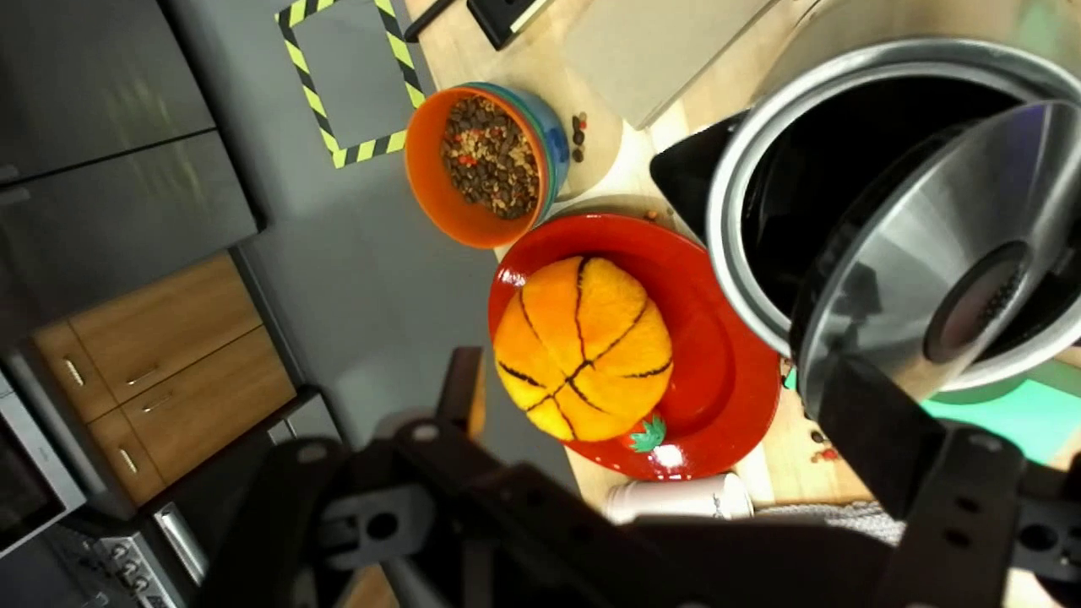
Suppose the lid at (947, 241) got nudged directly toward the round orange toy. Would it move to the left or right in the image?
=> left
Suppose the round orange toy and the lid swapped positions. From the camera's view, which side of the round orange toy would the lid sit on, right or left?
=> left
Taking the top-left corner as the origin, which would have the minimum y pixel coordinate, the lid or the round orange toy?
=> the lid
